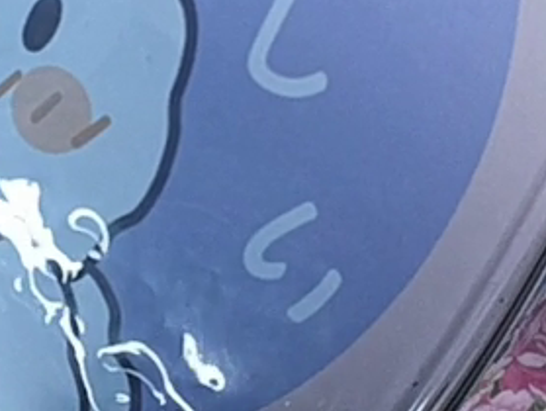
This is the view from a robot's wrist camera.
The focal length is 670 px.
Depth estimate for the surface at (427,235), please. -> 0.082m
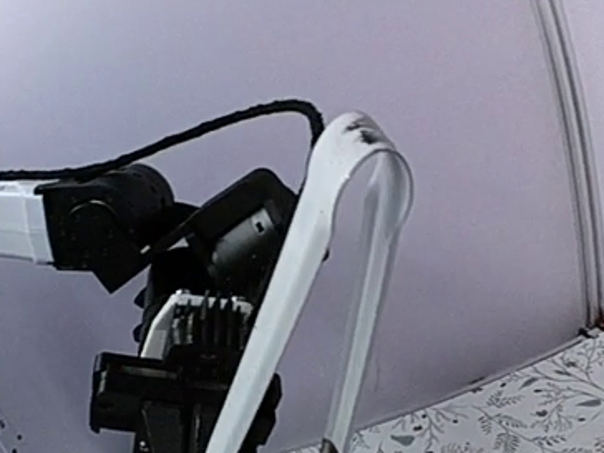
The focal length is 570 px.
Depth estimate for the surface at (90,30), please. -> 0.602m
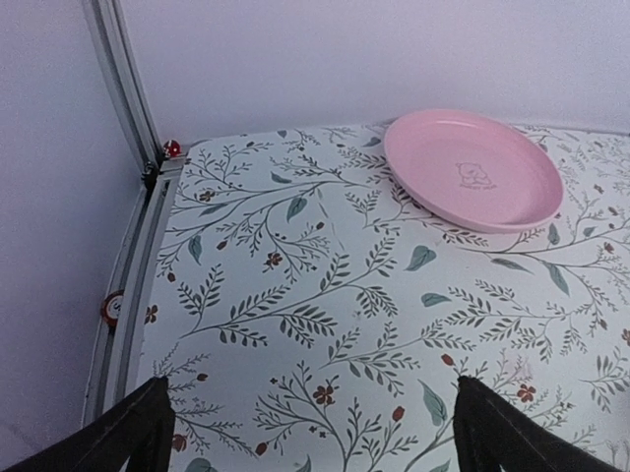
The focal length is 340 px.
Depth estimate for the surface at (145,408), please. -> 0.075m
